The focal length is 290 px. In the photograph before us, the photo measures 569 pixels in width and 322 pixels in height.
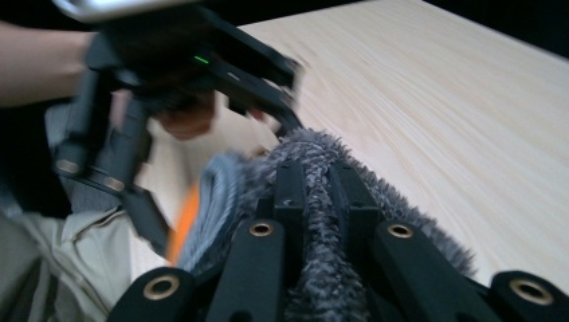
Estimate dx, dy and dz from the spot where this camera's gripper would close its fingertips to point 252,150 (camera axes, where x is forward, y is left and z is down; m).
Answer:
(0.201, 0.042, -0.017)

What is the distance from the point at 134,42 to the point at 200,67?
0.034m

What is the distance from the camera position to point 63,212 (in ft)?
1.533

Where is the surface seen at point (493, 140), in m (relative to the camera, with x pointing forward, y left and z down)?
(0.309, -0.223, -0.022)

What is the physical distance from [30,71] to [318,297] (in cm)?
35.4

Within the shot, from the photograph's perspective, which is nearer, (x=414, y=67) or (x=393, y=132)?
(x=393, y=132)

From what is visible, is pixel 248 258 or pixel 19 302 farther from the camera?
pixel 19 302

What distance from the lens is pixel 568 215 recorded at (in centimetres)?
24.1

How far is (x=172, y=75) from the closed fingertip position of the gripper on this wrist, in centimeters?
10.0

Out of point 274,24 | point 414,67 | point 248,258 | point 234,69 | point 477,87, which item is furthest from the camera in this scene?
point 274,24

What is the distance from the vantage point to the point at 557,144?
0.301 metres

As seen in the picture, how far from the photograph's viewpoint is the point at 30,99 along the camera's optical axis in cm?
30.8

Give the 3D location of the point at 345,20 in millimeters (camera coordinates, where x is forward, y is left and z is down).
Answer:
(553, -117, -267)

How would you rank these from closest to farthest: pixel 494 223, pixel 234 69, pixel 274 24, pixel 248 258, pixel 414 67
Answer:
pixel 248 258
pixel 234 69
pixel 494 223
pixel 414 67
pixel 274 24

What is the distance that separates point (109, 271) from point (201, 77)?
0.877 ft

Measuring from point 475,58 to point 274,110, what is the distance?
0.412 meters

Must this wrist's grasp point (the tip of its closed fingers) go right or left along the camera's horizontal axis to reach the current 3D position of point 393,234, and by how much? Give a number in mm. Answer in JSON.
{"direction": "right", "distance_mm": 17}

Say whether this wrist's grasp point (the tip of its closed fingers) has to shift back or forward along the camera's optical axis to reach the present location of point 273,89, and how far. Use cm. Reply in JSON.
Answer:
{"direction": "forward", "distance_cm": 6.4}

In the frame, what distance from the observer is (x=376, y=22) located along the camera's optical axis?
0.544m

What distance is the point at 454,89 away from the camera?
379mm

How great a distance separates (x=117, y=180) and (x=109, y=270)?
0.230 metres

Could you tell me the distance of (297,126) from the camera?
169 mm

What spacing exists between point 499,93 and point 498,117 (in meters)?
0.055

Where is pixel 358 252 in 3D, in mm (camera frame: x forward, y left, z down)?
(76, -20, 24)

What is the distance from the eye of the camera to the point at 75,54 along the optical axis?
281mm

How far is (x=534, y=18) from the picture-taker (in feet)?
4.041

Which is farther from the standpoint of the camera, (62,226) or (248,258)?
(62,226)
